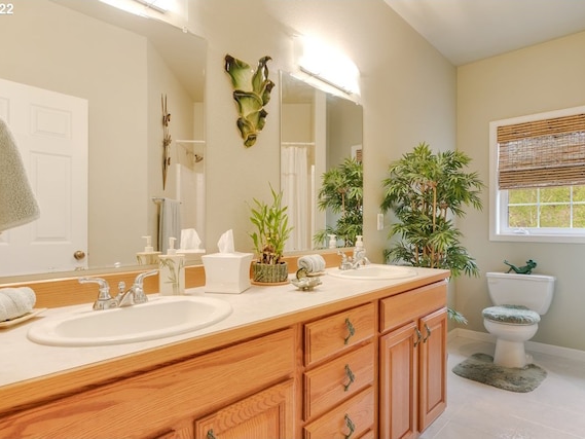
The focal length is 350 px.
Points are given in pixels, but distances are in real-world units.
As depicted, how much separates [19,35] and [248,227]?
1049mm

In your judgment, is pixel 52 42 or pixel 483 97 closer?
pixel 52 42

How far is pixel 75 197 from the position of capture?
1.14m

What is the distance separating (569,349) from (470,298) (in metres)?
0.83

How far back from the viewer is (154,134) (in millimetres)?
1339

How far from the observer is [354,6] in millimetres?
2272

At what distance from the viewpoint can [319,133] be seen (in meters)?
2.07

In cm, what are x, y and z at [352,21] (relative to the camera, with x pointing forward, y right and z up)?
(226, 39, 128)

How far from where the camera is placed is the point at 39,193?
1.06 m

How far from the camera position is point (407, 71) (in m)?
2.83

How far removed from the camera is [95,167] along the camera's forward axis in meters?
1.18

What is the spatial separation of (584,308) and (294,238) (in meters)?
2.65

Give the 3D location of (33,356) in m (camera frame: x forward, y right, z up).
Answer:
(0.68, -0.50, -0.26)

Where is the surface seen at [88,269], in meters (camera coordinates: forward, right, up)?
(1.17, -0.67, -0.17)

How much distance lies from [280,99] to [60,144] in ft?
3.48

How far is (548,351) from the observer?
3021 millimetres

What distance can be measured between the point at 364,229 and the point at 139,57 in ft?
5.43

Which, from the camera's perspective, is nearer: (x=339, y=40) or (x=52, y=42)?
(x=52, y=42)

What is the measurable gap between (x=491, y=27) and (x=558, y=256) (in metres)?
2.00

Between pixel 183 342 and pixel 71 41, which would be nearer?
pixel 183 342

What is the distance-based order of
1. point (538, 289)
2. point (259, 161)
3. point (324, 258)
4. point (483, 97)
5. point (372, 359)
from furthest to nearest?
point (483, 97) > point (538, 289) > point (324, 258) > point (259, 161) > point (372, 359)

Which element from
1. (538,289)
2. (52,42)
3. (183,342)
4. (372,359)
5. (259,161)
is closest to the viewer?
(183,342)

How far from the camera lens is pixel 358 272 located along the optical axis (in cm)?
198
